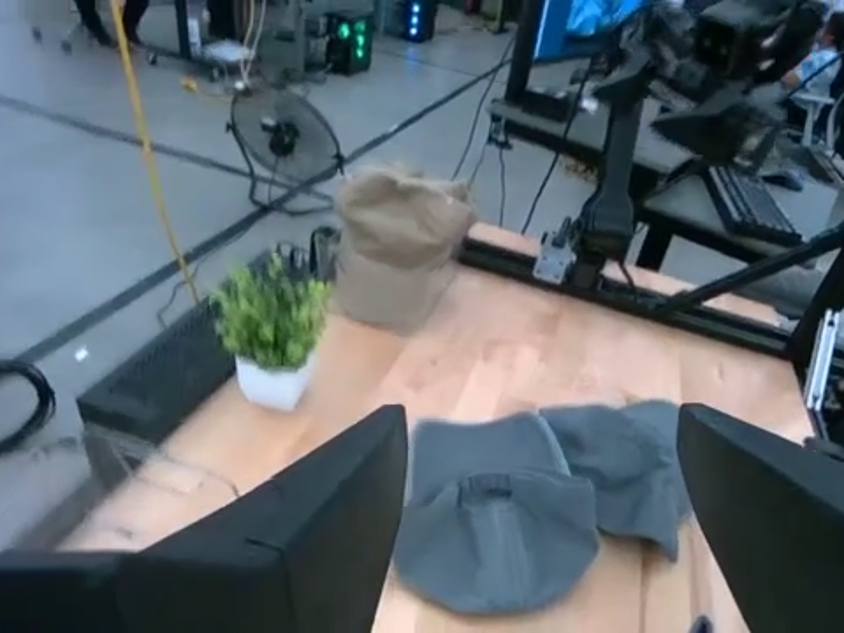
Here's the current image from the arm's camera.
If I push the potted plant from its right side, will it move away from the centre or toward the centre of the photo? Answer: away from the centre
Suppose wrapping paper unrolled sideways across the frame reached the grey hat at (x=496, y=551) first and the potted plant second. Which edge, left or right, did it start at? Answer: right
